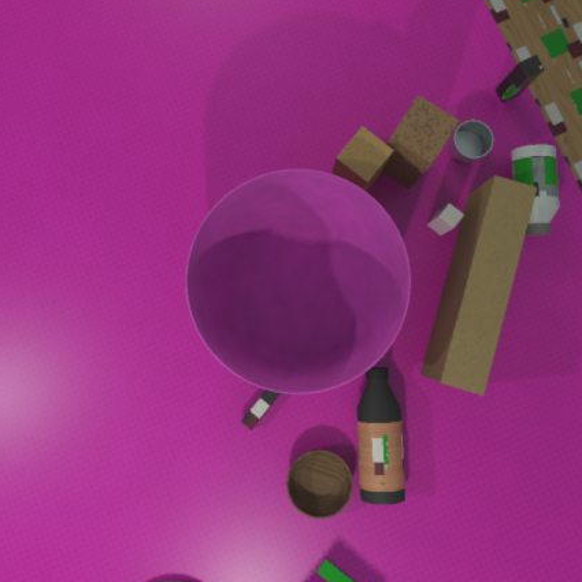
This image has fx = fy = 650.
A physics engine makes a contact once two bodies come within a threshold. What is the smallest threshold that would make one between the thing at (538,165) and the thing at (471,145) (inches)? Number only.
1.2
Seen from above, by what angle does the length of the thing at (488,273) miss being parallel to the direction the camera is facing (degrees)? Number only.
13
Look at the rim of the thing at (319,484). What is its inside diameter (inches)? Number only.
3.1
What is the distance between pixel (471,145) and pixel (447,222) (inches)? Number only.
5.8
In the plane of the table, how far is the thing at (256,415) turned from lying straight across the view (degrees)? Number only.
51
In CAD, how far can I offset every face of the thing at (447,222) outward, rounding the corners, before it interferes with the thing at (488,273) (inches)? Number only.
0.5
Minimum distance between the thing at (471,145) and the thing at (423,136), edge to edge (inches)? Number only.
0.8
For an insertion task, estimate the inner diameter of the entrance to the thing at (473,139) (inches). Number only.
1.9
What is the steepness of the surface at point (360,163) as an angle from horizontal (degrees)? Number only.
0
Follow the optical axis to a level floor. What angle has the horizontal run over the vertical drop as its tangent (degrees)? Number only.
3
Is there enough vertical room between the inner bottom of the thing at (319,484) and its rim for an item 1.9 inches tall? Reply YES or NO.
NO.
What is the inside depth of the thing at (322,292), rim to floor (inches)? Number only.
6.8
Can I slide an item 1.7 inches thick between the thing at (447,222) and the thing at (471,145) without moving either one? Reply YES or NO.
YES.
